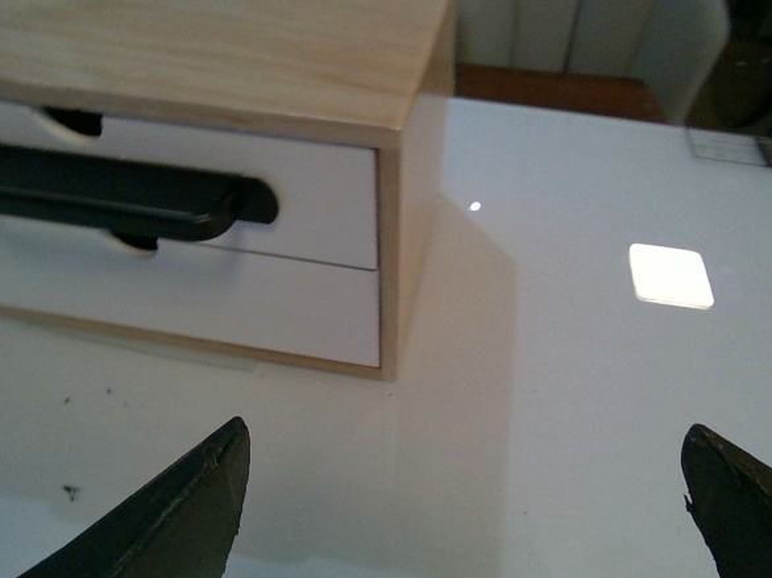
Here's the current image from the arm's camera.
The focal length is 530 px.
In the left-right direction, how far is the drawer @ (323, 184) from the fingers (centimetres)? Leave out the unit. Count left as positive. 5.9
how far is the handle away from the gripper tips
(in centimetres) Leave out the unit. 25.0
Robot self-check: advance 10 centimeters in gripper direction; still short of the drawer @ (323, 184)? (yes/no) yes
